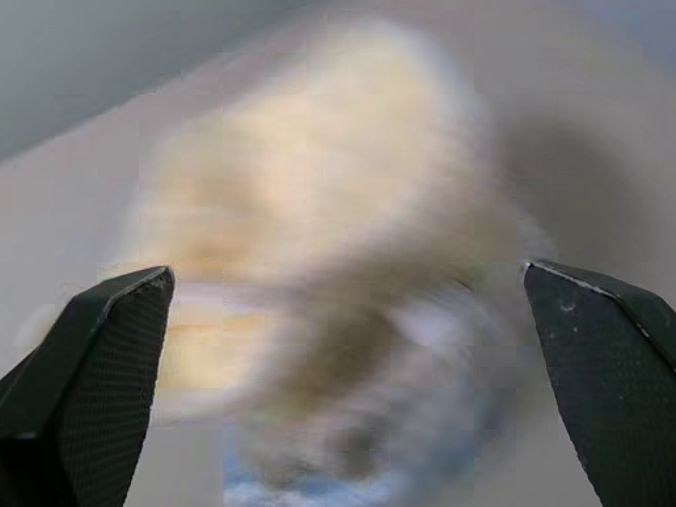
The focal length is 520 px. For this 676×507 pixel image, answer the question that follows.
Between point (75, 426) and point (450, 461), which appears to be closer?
point (75, 426)

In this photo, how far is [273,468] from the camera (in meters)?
0.211

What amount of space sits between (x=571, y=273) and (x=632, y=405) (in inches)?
1.02

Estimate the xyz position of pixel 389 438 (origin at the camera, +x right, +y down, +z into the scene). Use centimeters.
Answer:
(2.0, 7.1, 20.3)

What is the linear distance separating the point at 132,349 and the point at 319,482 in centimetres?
14.8

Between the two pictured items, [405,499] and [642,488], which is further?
[405,499]

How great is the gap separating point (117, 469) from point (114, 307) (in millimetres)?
24

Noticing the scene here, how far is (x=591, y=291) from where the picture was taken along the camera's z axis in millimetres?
84

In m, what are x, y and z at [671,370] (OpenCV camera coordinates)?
(0.041, 0.014, 0.067)

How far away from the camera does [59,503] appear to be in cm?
6.1

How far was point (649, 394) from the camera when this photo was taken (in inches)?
2.80

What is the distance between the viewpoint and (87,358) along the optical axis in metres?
0.065

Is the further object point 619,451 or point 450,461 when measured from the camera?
point 450,461

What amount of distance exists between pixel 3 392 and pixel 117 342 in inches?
0.65

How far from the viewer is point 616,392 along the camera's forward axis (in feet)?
0.255

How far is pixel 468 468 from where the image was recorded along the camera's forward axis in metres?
0.210

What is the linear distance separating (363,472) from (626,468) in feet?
0.476

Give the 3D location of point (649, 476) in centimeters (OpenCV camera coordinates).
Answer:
(4.1, 2.9, 7.1)

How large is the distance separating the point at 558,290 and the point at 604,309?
1.4 cm

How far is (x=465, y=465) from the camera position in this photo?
21.1cm

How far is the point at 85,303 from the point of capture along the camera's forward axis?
74 mm
